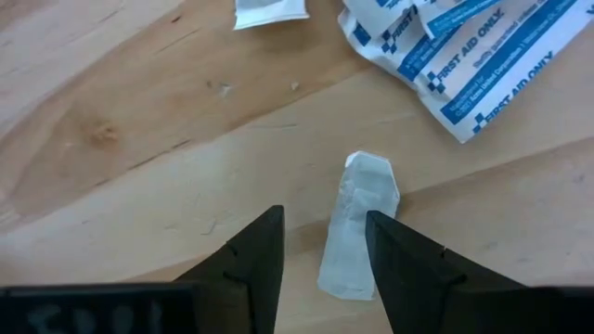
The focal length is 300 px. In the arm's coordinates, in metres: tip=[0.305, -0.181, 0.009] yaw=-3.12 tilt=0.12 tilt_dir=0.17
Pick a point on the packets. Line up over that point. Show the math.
Packets: at (464, 56)
Going straight down, the gripper lands at: (327, 217)
Error right in the image ≈ 0.036 m
Error up in the image ≈ 0.056 m
Image right, in the arm's axes = (cos(yaw), sin(yaw)) = (cos(-3.12), sin(-3.12)) = (-1.000, -0.022)
Image up, in the arm's axes = (-sin(yaw), cos(yaw)) = (0.022, -1.000)
Move = error right × image right + error up × image up = 0.036 × (-1.000, -0.022) + 0.056 × (0.022, -1.000) = (-0.035, -0.057) m
New position = tip + move = (0.305, -0.181) + (-0.035, -0.057) = (0.270, -0.238) m
Distance to move = √((-0.035)² + (-0.057)²) = 0.067 m
Lined up already (within 0.02 m)? 0.067 ≥ 0.02, so no
